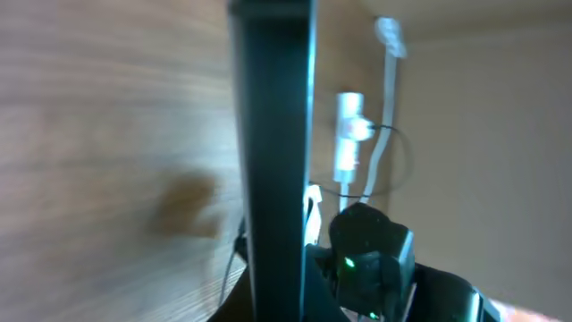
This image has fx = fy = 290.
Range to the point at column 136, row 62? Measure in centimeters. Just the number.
29.3
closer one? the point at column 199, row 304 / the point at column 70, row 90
point at column 70, row 90
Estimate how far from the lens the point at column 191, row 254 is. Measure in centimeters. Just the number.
37.2
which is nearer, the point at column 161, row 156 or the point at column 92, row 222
point at column 92, row 222
